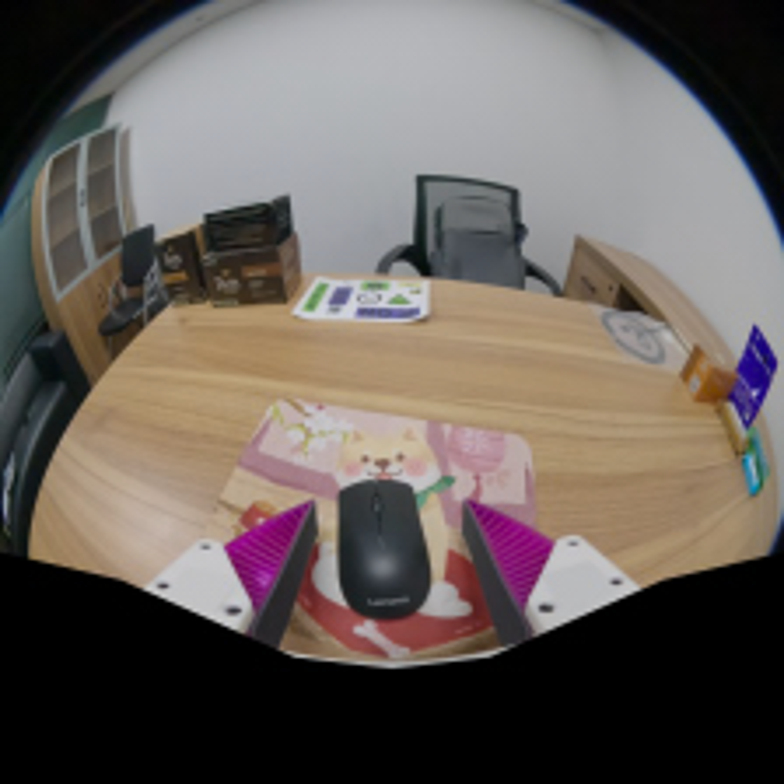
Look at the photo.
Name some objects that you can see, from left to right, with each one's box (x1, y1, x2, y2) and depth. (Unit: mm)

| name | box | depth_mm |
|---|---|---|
| brown cardboard box | [158, 231, 206, 304] | 416 |
| brown cardboard box | [203, 234, 301, 308] | 421 |
| pink cartoon mouse pad | [214, 399, 536, 662] | 264 |
| white printed paper sheet | [294, 276, 430, 322] | 468 |
| black computer mouse | [336, 480, 430, 620] | 176 |
| black mesh office chair | [374, 175, 564, 298] | 944 |
| wooden drawer cabinet | [564, 245, 620, 308] | 981 |

